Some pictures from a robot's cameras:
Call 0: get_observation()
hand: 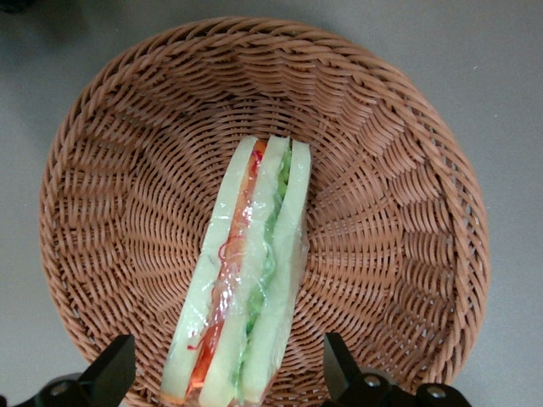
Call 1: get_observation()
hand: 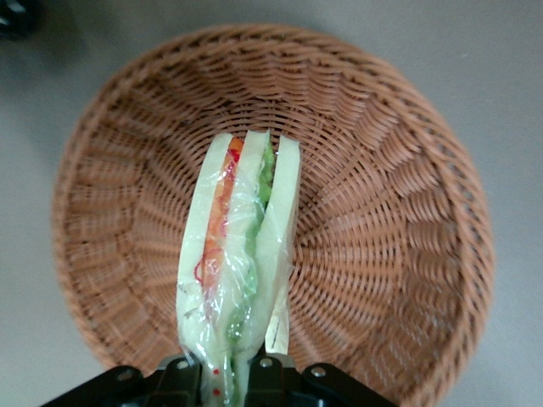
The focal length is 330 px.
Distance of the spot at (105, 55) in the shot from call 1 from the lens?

It's 262 mm away.

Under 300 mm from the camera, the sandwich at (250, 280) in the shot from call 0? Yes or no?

yes

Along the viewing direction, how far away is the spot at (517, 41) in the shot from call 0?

Close to 199 mm.

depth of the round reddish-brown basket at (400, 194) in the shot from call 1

Approximately 217 mm.

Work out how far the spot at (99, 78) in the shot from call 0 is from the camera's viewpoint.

Roughly 201 mm from the viewpoint.

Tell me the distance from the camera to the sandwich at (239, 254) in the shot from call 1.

Around 137 mm.

